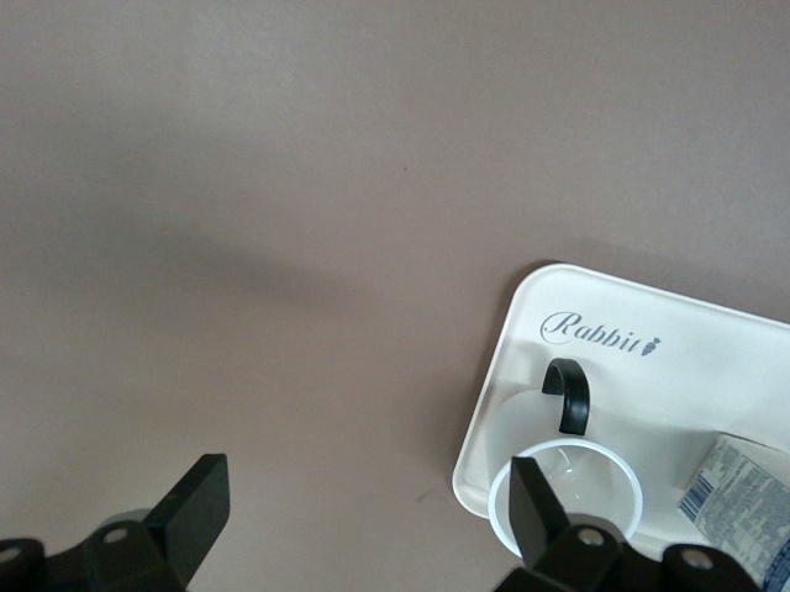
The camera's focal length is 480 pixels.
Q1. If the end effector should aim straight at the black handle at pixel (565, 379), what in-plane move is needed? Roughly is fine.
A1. Right: 116 millimetres / up: 0 millimetres

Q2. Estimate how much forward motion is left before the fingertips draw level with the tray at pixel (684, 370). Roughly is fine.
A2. 190 millimetres

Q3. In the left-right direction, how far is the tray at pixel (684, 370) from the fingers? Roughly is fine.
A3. Right: 223 millimetres

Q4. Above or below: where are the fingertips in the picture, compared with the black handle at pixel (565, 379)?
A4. Below

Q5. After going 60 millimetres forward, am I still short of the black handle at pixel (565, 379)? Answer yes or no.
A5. Yes

